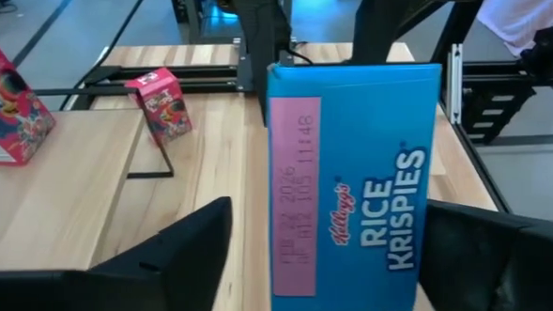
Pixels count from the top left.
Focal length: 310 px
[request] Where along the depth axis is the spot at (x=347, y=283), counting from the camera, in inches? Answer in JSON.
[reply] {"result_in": 4}
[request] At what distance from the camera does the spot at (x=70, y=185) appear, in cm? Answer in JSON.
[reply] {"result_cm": 32}
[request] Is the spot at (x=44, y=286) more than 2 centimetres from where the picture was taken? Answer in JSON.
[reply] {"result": true}
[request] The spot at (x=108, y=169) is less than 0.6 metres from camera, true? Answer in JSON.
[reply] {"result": true}
